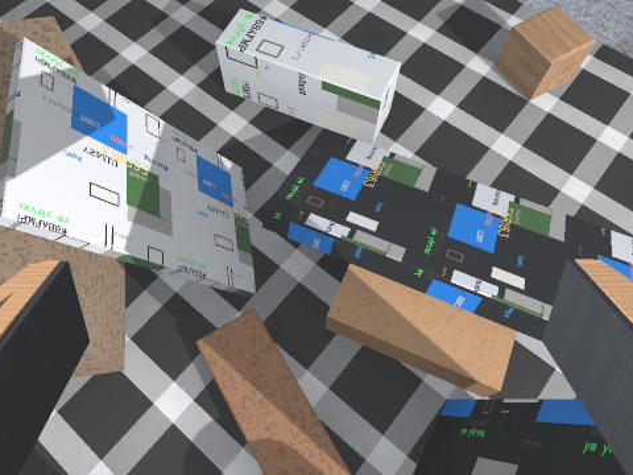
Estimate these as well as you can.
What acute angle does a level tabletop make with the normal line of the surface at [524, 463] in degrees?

~14 deg

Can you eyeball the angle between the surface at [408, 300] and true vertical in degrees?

~90 deg

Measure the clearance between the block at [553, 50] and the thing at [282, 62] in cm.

~7.2 cm

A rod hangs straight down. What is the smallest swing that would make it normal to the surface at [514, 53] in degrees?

~90 deg

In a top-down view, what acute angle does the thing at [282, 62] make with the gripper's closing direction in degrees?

~26 deg

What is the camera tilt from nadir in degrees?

~25 deg

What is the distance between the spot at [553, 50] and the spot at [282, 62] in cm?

~14.2 cm

